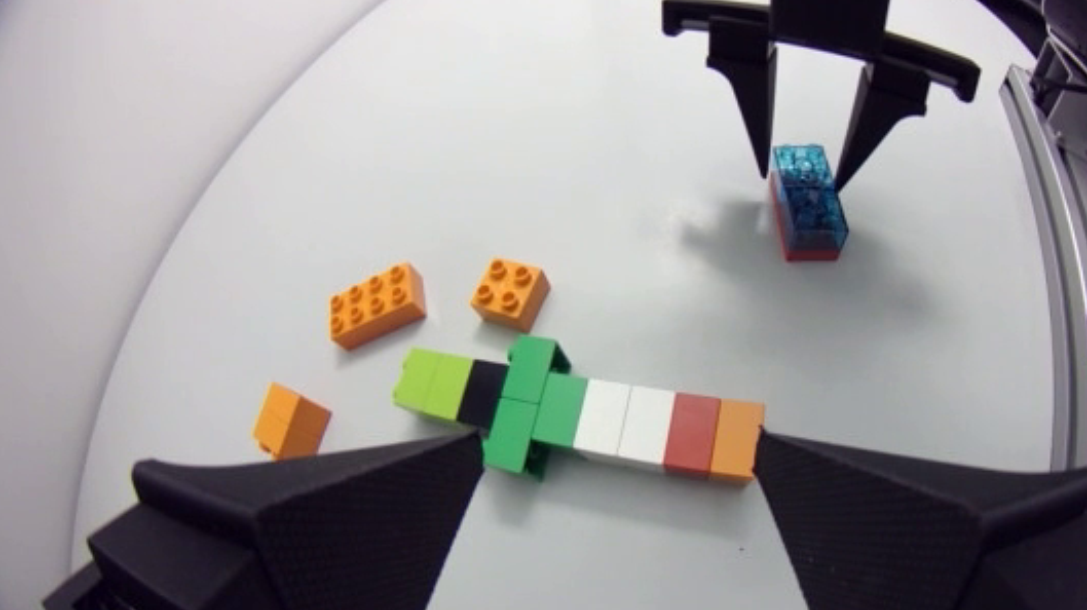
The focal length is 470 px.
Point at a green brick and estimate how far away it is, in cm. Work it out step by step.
Location: (566, 387)
Endpoints: (550, 444), (568, 377)
Apparent span = sqrt((568 - 550)^2 + (444 - 377)^2) = 69 px
Physical span: about 3.0 cm
Depth = focal length * physical span / apparent span = 470 * 3.0 / 69 = 20.4 cm
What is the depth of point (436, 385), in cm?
21.1
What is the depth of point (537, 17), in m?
0.42
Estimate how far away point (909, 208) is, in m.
0.25
